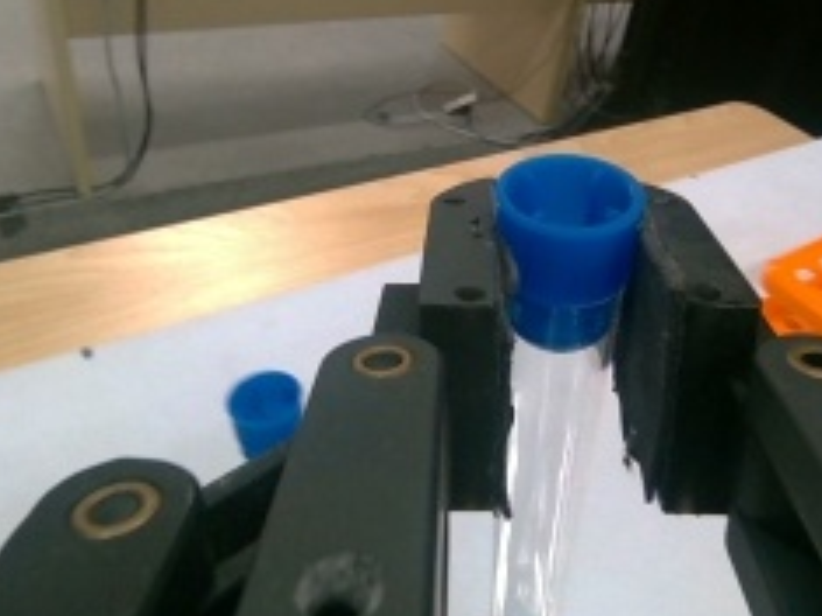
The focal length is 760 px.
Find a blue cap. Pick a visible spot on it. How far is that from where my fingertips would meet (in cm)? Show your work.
Where the fingertips would meet: pixel (542, 248), depth ≈ 11.2 cm
Blue cap: pixel (571, 201), depth ≈ 11.3 cm
Ahead = object depth - fingertip depth = 11.3 - 11.2 = 0.1 cm
Right of the fingertips ≈ 0.5 cm
Down from the fingertips ≈ -0.7 cm
Straight-line distance = sqrt(ahead^2 + right^2 + down^2) = sqrt(0.1^2 + 0.5^2 + (-0.7)^2) = 0.9 cm
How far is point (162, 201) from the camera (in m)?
1.547
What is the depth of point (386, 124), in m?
1.950
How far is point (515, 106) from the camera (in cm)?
214.2
